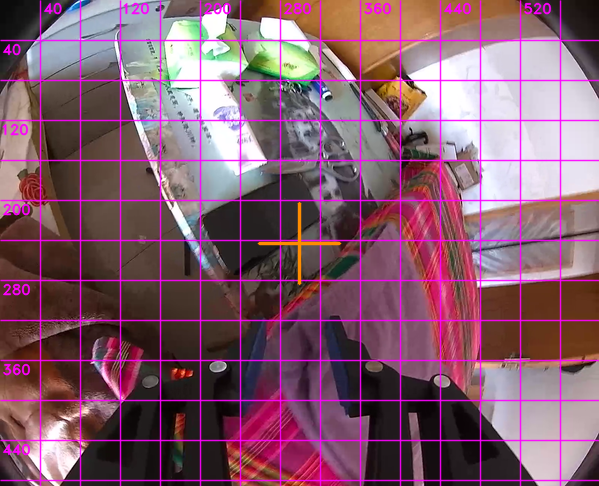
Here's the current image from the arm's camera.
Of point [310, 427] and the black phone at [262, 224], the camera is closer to point [310, 427].
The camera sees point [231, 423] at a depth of 0.112 m.
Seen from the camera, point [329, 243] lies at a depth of 0.341 m.
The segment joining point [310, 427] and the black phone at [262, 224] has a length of 0.214 m.
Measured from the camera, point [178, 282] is 0.709 m away.
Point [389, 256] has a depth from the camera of 0.181 m.
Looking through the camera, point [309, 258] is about 0.315 m away.
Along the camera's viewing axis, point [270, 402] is 0.129 m out.
